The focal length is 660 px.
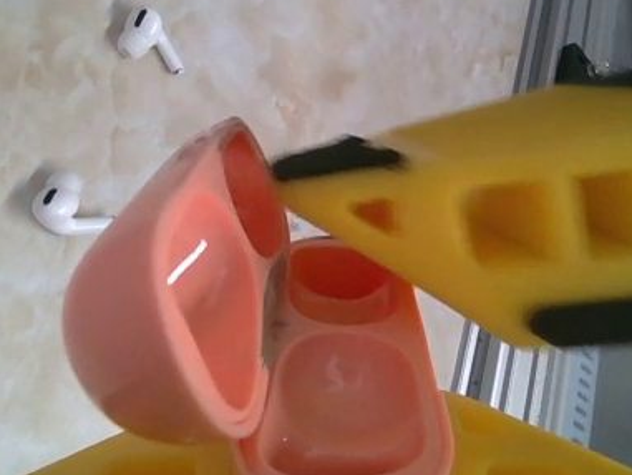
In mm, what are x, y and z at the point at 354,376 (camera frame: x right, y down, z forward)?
(4, 16, 75)

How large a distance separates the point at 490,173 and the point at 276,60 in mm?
271

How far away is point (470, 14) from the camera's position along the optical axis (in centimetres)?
45.1

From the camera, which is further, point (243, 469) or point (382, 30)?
point (382, 30)

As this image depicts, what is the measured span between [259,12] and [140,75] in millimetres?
80

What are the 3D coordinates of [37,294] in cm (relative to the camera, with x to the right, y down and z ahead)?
(-10.2, 2.1, 24.2)

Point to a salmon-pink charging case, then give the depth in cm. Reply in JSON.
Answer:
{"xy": [344, 452], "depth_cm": 6.7}

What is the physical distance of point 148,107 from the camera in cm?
27.8

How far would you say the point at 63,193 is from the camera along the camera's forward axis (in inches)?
9.53

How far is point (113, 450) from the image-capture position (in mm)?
71

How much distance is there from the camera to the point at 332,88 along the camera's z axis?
1.158ft

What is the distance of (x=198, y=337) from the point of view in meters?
0.062

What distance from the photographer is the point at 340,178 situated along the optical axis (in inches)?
3.04

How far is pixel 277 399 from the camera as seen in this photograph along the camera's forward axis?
7.1 centimetres

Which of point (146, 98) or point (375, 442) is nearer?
point (375, 442)

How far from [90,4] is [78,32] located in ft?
0.047

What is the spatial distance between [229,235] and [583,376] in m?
0.483

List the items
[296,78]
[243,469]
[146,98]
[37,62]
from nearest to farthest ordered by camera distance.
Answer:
[243,469] < [37,62] < [146,98] < [296,78]
